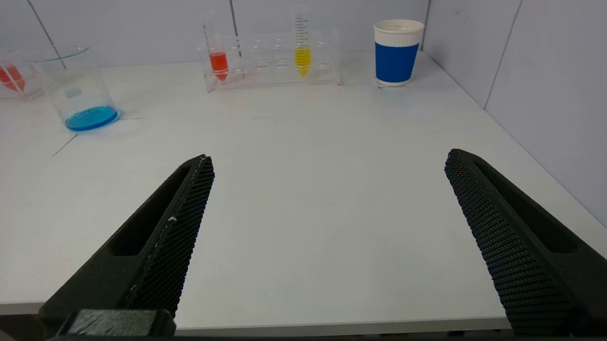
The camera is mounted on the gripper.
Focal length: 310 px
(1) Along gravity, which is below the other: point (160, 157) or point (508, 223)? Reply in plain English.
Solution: Of point (160, 157) and point (508, 223), point (160, 157) is lower.
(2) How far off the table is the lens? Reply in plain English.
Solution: The lens's height over the table is 219 millimeters.
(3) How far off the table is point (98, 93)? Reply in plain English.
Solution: Relative to the table, the height of point (98, 93) is 47 millimeters.
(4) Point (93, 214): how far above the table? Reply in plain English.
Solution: Relative to the table, the height of point (93, 214) is 0 millimeters.
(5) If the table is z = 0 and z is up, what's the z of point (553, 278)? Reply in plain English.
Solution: Relative to the table, the height of point (553, 278) is 154 millimeters.
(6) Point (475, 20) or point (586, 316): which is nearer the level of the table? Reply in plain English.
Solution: Of point (475, 20) and point (586, 316), point (475, 20) is lower.
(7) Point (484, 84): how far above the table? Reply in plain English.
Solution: Point (484, 84) is 29 millimeters above the table.
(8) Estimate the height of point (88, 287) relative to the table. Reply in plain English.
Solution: Point (88, 287) is 159 millimeters above the table.
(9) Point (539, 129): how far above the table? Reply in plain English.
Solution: Point (539, 129) is 30 millimeters above the table.
